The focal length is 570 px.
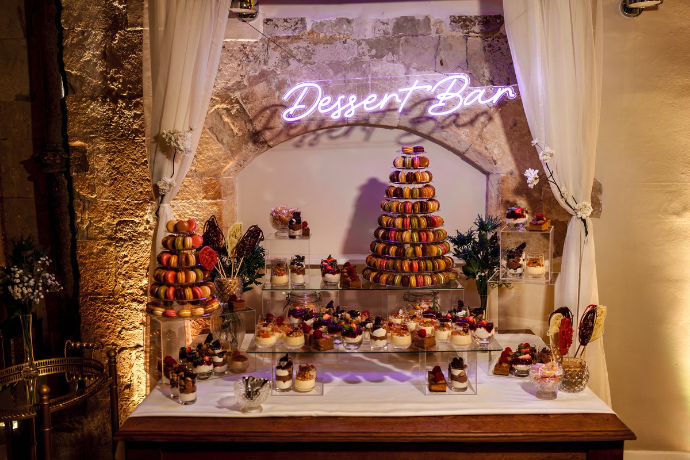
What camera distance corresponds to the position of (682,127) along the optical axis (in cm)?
449

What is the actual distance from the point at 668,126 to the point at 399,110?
83.7 inches

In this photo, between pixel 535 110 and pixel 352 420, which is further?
pixel 535 110

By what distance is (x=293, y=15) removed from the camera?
178 inches

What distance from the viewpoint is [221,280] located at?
3973mm

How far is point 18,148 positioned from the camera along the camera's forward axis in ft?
15.5

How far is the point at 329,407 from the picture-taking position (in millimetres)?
3436

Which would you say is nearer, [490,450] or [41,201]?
[490,450]

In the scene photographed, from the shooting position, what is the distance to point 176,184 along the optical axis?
4.12 m

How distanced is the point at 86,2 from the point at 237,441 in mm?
3442

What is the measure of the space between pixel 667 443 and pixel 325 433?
323 cm

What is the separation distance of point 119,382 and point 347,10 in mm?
3519

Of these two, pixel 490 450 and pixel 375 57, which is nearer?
pixel 490 450

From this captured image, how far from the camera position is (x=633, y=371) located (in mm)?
4707

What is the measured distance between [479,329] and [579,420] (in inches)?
31.1

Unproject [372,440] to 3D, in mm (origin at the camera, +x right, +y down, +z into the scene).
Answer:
(154, 1185, 3211)

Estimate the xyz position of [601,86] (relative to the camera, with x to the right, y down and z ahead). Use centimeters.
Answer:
(198, -111, 439)

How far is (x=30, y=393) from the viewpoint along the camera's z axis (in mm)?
3842

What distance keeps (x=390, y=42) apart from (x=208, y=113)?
1558 mm

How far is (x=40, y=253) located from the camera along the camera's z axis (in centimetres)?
411

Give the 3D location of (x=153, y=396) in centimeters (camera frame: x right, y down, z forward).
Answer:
(-123, 107, 365)
